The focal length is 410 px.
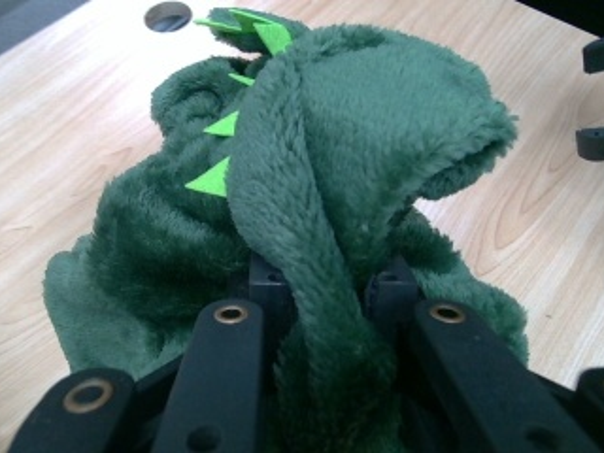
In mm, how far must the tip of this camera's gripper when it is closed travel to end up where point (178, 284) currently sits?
40

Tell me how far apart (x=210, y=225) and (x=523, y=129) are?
336 millimetres

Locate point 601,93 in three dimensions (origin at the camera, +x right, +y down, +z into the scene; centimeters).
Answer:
(26.3, -11.8, 37.8)

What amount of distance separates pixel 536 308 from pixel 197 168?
26.5 centimetres

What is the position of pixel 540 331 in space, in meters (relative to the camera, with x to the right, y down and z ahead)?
(0.157, 0.069, 0.281)

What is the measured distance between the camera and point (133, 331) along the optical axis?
0.123 meters

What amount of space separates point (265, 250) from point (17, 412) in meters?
0.258

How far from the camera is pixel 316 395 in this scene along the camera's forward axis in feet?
0.250

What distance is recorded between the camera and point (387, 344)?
3.23 inches

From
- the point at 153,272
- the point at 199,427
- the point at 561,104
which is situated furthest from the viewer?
the point at 561,104

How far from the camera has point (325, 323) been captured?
0.246 ft

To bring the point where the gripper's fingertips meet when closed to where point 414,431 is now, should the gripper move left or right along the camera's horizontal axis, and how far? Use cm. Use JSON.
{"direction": "right", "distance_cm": 1.8}

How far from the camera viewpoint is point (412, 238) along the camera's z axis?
0.098 meters

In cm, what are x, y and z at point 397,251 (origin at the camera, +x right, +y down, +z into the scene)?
(2.1, 0.6, 9.3)

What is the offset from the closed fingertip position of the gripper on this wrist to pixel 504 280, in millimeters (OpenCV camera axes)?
(140, 30, 182)

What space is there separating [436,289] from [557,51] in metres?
0.411

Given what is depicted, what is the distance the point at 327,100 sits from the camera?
0.083 metres

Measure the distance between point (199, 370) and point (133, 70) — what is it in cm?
38.2

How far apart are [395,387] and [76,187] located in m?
0.312

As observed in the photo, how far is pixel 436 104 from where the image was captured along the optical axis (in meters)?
0.080

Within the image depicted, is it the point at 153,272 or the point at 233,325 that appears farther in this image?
the point at 153,272

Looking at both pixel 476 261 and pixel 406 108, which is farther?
pixel 476 261

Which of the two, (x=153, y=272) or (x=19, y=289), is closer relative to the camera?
(x=153, y=272)

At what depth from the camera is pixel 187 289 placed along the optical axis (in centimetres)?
12.0

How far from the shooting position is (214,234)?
0.106 metres

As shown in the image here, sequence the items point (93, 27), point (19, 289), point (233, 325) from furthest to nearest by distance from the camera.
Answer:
point (93, 27)
point (19, 289)
point (233, 325)

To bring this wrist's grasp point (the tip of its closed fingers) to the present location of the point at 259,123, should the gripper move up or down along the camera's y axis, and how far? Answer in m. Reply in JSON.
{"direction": "up", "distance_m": 0.028}
